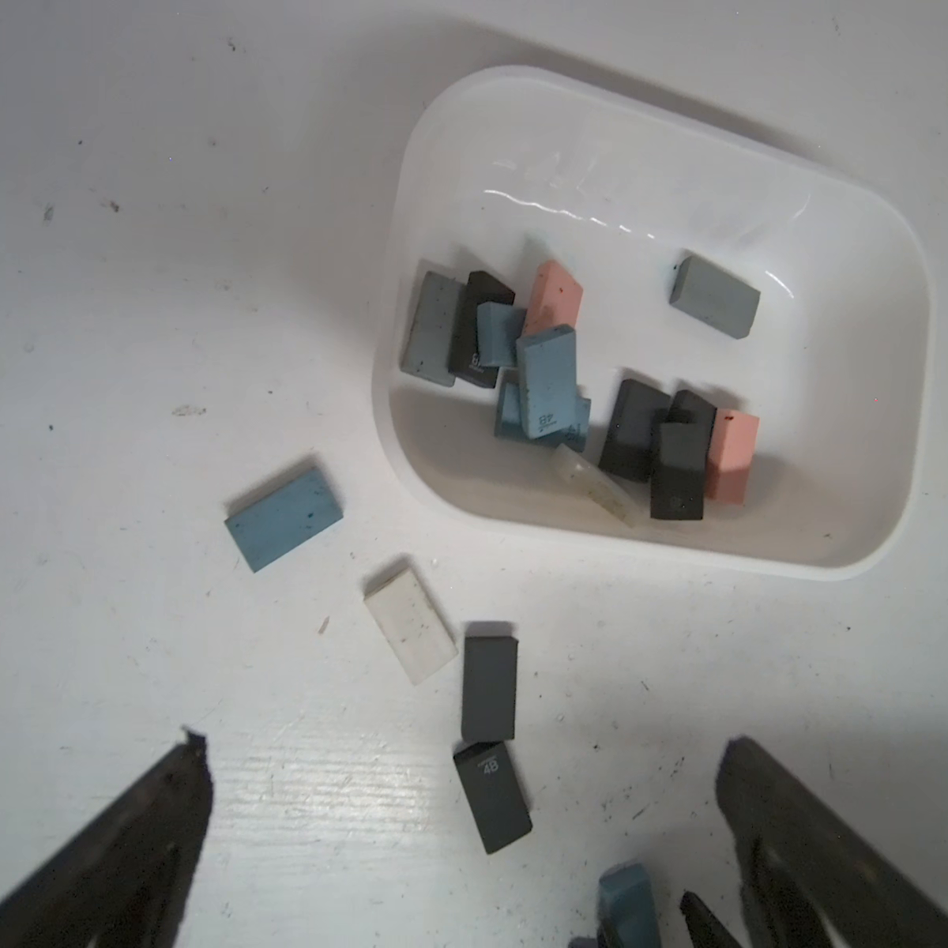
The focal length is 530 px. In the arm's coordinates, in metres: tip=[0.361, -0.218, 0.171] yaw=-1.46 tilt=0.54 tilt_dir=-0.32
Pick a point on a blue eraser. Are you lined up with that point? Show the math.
Blue eraser: pixel (284, 518)
Where the gripper would land: (375, 590)
Gap right in the image ≈ -0.040 m
Gap up in the image ≈ 0.031 m
Image right, in the arm's axes = (cos(yaw), sin(yaw)) = (cos(-1.46), sin(-1.46)) = (0.111, -0.994)
Image up, in the arm's axes = (-sin(yaw), cos(yaw)) = (0.994, 0.111)
Move = gap right × image right + gap up × image up = -0.040 × (0.111, -0.994) + 0.031 × (0.994, 0.111) = (0.026, 0.043) m
New position = tip + move = (0.361, -0.218) + (0.026, 0.043) = (0.387, -0.175) m
Length of the move = √(0.026² + 0.043²) = 0.050 m
Lined up (within 0.02 m)? 0.050 ≥ 0.02, so no
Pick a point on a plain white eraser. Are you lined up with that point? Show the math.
Plain white eraser: pixel (400, 603)
Where the gripper would land: (375, 590)
Gap right in the image ≈ 0.010 m
Gap up in the image ≈ -0.006 m
Image right, in the arm's axes = (cos(yaw), sin(yaw)) = (cos(-1.46), sin(-1.46)) = (0.111, -0.994)
Image up, in the arm's axes = (-sin(yaw), cos(yaw)) = (0.994, 0.111)
Move = gap right × image right + gap up × image up = 0.010 × (0.111, -0.994) + (-0.006) × (0.994, 0.111) = (-0.005, -0.011) m
New position = tip + move = (0.361, -0.218) + (-0.005, -0.011) = (0.356, -0.229) m
Length of the move = √((-0.005)² + (-0.011)²) = 0.012 m
Lined up (within 0.02 m)? 0.012 < 0.02, so yes
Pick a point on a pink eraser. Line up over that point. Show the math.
Pink eraser: pixel (731, 449)
Where the gripper would land: (375, 590)
Gap right in the image ≈ 0.177 m
Gap up in the image ≈ 0.061 m
Image right, in the arm's axes = (cos(yaw), sin(yaw)) = (cos(-1.46), sin(-1.46)) = (0.111, -0.994)
Image up, in the arm's axes = (-sin(yaw), cos(yaw)) = (0.994, 0.111)
Move = gap right × image right + gap up × image up = 0.177 × (0.111, -0.994) + 0.061 × (0.994, 0.111) = (0.080, -0.169) m
New position = tip + move = (0.361, -0.218) + (0.080, -0.169) = (0.441, -0.387) m
Length of the move = √(0.080² + (-0.169)²) = 0.187 m
Lined up before moving (within 0.02 m)? 0.187 ≥ 0.02, so no
